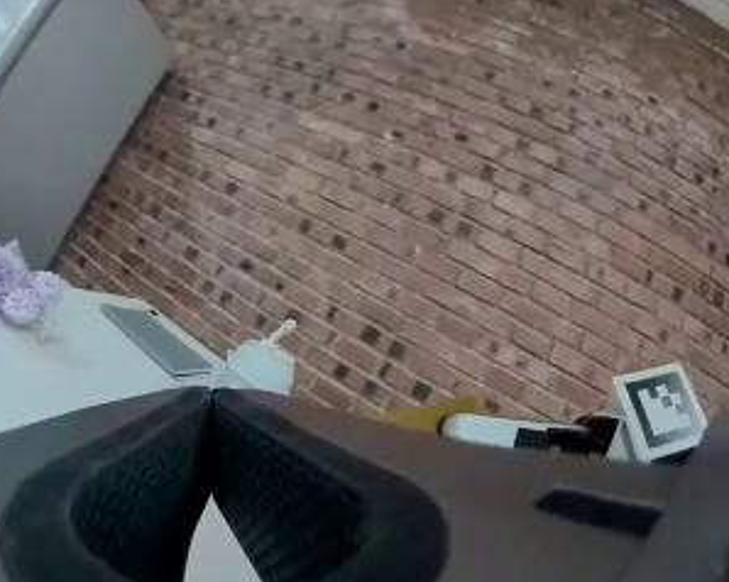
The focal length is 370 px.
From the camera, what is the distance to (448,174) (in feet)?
3.526

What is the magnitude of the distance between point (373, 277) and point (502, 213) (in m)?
0.399

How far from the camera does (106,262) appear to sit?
102.0cm

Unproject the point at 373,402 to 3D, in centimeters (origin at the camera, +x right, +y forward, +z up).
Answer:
(3.0, 102.1, -28.9)

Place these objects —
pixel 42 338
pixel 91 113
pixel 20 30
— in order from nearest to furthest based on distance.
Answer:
pixel 42 338 → pixel 20 30 → pixel 91 113

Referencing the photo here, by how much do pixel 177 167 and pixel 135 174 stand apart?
0.549 feet

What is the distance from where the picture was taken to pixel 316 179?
3.489 feet

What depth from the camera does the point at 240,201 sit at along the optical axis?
3.443 ft

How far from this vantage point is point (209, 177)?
1.054 metres

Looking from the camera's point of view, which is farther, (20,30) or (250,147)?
(250,147)

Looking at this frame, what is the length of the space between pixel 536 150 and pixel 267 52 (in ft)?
3.015

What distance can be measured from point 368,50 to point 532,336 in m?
0.976

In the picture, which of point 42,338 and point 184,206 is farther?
point 184,206

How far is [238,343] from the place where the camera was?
3.347 feet

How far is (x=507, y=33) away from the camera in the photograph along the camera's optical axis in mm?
1119

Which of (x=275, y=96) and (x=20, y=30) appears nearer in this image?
(x=20, y=30)

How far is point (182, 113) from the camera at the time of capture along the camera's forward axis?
1066 mm

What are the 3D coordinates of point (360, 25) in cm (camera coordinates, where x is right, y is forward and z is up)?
(5.3, 110.9, 88.6)

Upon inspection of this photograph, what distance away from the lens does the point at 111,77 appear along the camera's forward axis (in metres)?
0.789

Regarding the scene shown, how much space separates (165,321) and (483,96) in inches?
44.30

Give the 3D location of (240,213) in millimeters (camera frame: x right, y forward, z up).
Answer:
(-356, 1046, 225)

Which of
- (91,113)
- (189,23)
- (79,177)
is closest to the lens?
(91,113)

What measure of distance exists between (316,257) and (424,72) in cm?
67.9
